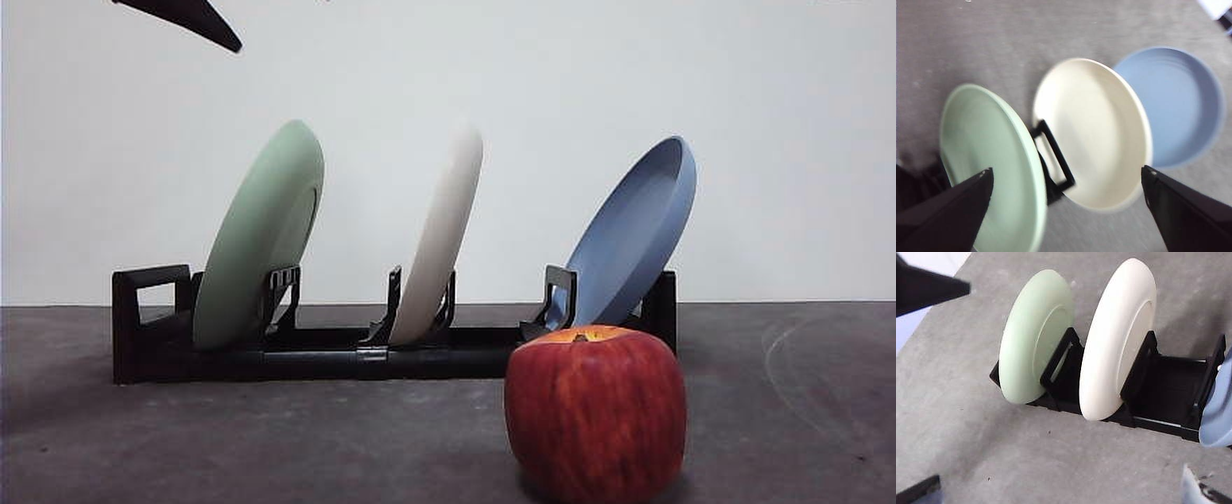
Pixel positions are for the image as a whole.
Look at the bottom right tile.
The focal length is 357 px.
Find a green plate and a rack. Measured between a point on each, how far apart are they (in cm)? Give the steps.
Green plate: pixel (1034, 335), depth ≈ 46.2 cm
Rack: pixel (1163, 396), depth ≈ 49.9 cm
Gap across the image ≈ 19.3 cm
Depth gap = 49.9 - 46.2 = 3.7 cm
Straight-line distance = sqrt(gap across the image^2 + depth gap^2) = sqrt(19.3^2 + 3.7^2) = 19.7 cm
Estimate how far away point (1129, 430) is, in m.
0.503
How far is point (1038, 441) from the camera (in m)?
0.563
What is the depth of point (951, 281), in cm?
37.8
